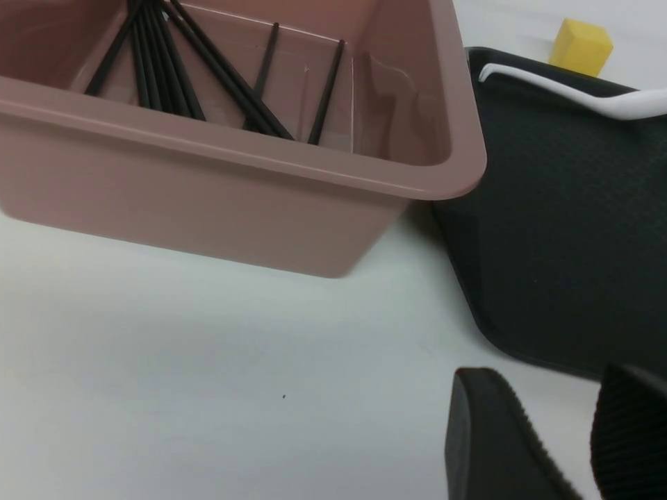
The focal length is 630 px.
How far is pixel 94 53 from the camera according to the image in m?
0.38

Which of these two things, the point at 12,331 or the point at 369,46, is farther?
the point at 369,46

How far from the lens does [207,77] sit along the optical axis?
1.282 feet

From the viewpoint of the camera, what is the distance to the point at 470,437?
0.298ft

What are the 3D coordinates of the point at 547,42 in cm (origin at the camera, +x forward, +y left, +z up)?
(55.8, -18.6, 18.0)

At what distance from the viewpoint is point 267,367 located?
251 mm

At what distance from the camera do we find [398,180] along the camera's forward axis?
21.7 cm

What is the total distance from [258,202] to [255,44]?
226 millimetres

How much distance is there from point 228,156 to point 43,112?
0.06 meters

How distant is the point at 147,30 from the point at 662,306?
337 mm

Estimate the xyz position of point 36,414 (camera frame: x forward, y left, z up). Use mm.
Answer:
(213, 102, -57)

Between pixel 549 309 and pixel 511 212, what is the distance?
0.07 m

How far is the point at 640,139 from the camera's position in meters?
0.45

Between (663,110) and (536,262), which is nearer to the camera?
(536,262)

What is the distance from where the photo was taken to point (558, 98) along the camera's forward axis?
0.47 m

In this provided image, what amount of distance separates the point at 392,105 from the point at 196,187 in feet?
0.46

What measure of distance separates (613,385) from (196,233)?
0.19 meters

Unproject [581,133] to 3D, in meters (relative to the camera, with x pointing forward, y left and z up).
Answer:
(0.441, -0.170, 0.080)

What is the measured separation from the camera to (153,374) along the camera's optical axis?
0.23m

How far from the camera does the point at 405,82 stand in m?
0.32

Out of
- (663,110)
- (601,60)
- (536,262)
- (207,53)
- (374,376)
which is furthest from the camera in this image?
(601,60)

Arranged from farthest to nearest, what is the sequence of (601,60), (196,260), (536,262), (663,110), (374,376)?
(601,60)
(663,110)
(536,262)
(196,260)
(374,376)

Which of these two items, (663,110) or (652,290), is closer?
(652,290)
